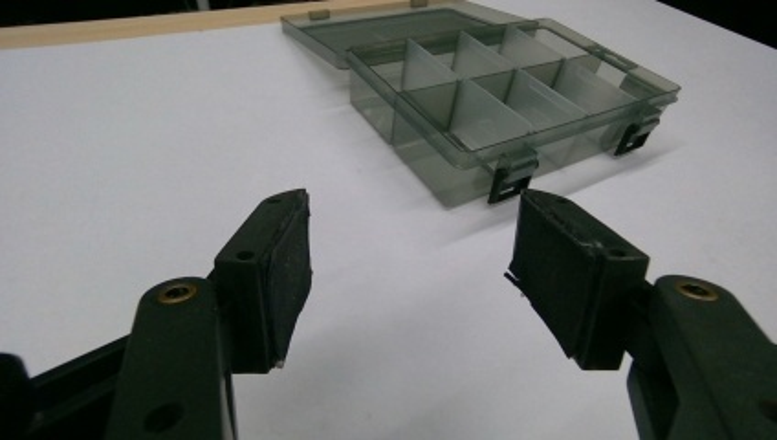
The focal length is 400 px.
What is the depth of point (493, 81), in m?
0.266
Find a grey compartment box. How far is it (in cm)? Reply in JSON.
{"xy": [481, 121], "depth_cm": 24.7}
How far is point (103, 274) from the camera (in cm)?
17.5
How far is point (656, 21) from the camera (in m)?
0.498
